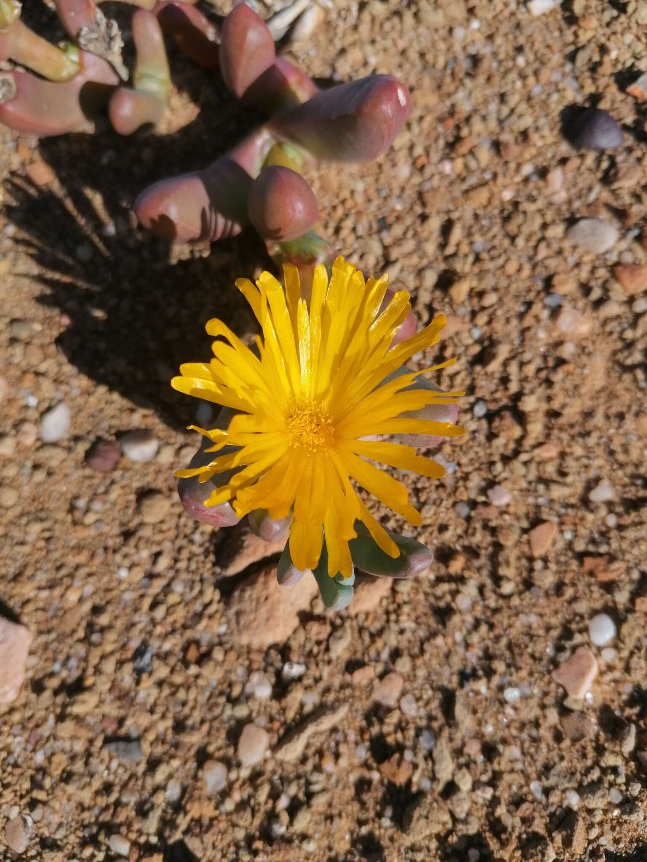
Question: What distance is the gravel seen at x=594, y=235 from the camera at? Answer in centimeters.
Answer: Approx. 16.6 cm

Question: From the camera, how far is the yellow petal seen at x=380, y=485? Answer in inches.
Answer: Approx. 4.7 in

